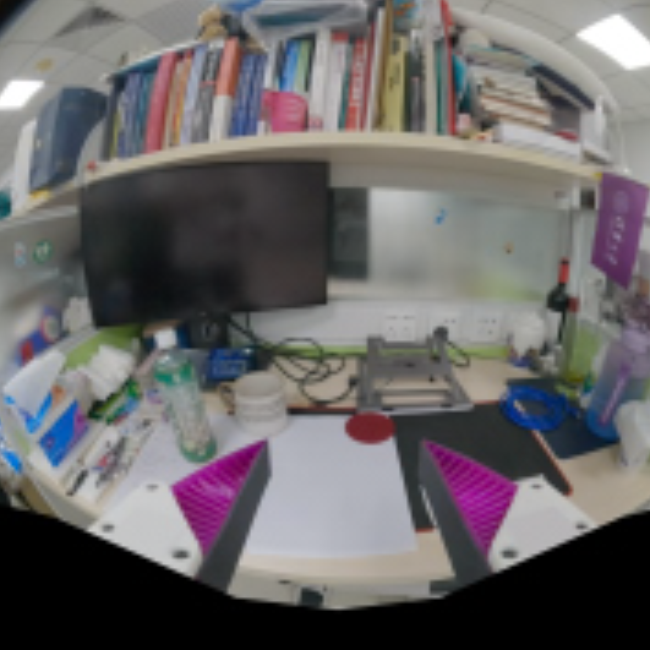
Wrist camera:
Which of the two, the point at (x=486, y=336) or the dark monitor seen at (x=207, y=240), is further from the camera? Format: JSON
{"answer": "point at (x=486, y=336)"}

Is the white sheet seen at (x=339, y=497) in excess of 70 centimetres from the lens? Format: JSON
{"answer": false}

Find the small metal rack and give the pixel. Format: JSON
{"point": [409, 372]}

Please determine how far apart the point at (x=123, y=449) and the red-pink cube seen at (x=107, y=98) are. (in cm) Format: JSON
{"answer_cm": null}

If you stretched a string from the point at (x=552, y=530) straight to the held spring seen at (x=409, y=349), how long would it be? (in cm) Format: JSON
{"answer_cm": null}

